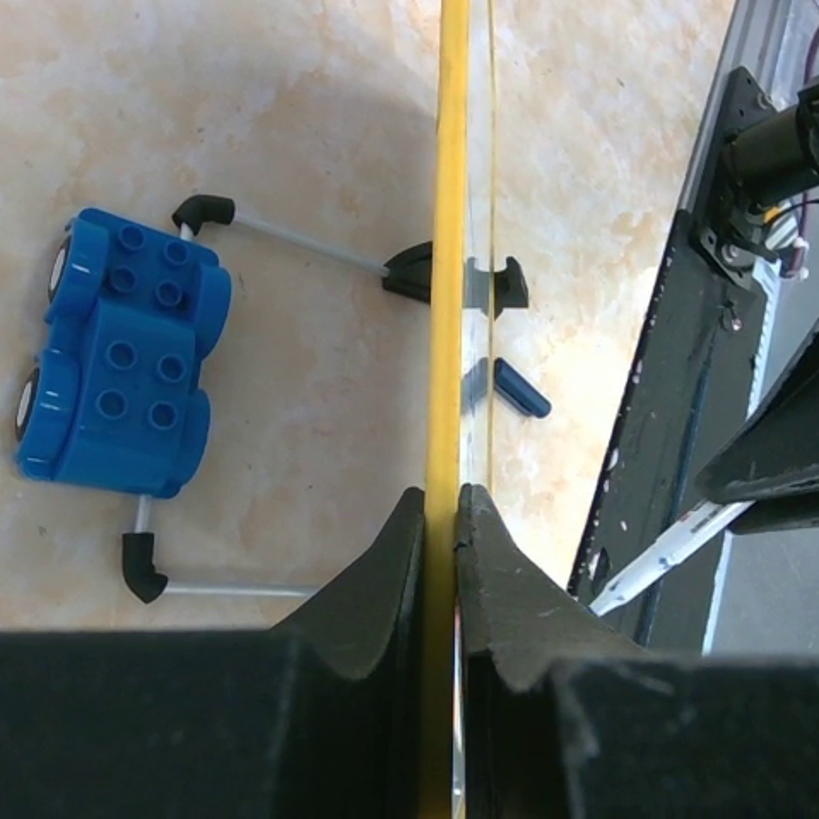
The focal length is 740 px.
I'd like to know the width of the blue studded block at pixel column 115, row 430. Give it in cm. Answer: About 5.1 cm.
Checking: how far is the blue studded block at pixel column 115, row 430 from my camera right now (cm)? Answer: About 23.0 cm.
